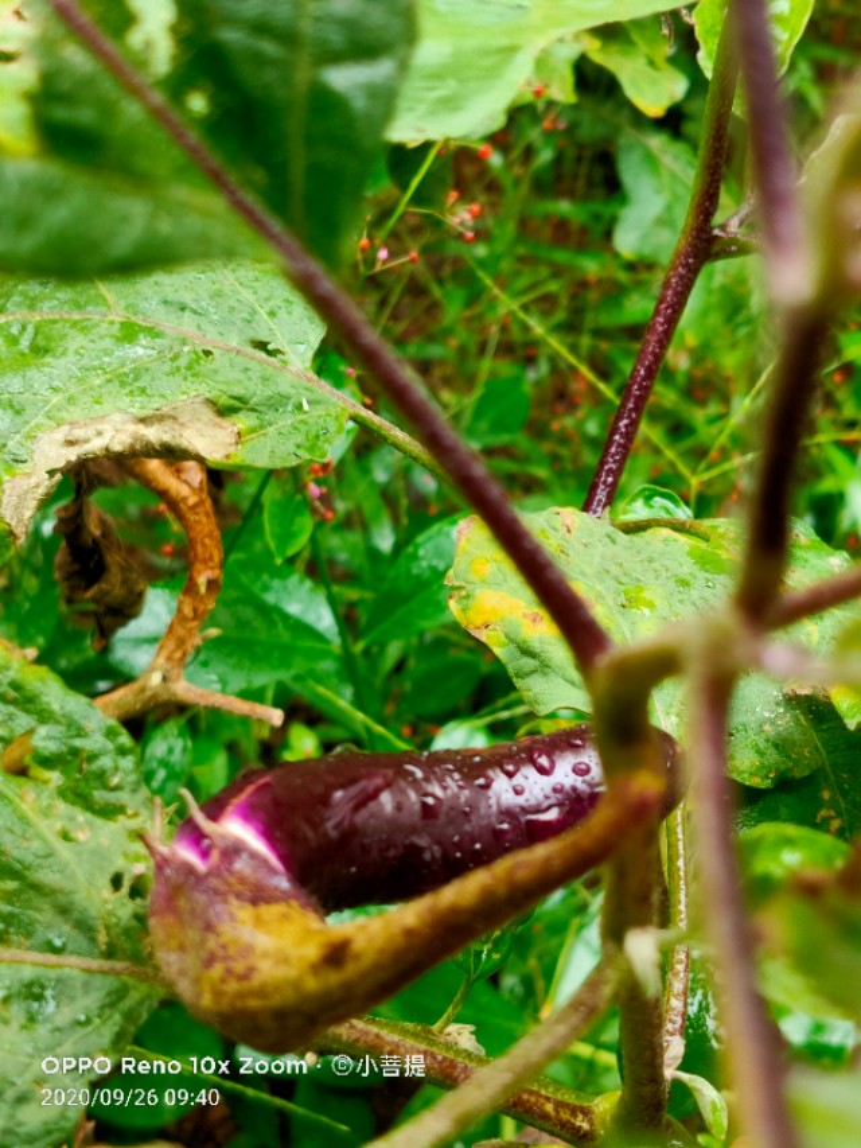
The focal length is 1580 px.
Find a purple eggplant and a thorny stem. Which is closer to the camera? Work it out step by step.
Purple eggplant: pixel (371, 859), depth ~ 37.7 cm
Thorny stem: pixel (671, 281), depth ~ 53.1 cm
Depths: 37.7 < 53.1
Closer: purple eggplant
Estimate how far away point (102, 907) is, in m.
0.434
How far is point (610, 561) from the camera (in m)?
0.483
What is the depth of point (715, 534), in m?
0.504
